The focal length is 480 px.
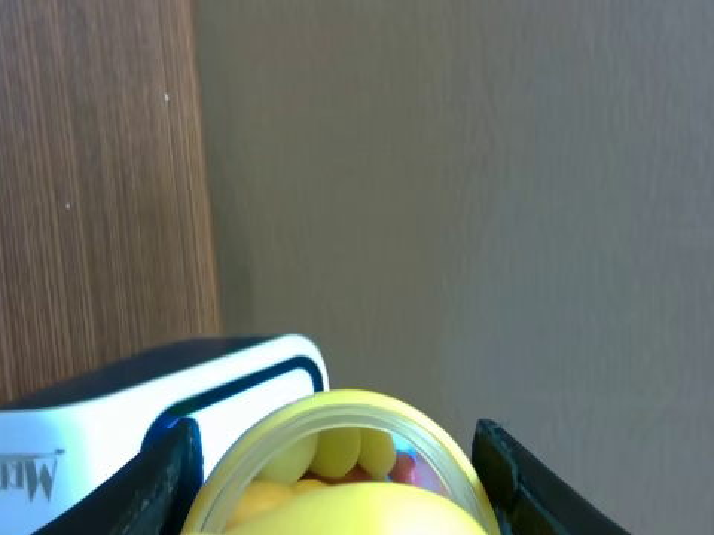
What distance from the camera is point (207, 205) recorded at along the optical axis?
29.3 centimetres

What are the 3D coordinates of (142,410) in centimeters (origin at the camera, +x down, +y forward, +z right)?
(4.3, 14.2, -6.4)

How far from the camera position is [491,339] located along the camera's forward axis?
268 mm

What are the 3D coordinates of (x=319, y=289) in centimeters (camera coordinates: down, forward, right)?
(1.3, 29.6, -2.3)

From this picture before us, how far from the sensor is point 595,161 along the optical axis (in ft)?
0.810

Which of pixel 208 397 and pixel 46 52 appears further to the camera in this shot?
pixel 46 52

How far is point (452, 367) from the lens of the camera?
0.276 m

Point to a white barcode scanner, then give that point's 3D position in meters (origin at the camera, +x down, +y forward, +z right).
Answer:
(78, 437), at (0.047, 0.129, -0.077)

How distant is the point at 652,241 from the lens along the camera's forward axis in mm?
242

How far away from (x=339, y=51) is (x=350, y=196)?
0.280 feet

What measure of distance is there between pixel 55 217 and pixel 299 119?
151 millimetres

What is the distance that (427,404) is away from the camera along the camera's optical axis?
0.281 meters

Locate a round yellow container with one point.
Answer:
(322, 498)

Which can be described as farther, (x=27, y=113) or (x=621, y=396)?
(x=621, y=396)

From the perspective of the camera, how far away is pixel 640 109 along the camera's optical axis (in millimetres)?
239

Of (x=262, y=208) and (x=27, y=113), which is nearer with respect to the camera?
(x=27, y=113)

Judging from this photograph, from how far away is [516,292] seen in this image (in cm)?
26.3
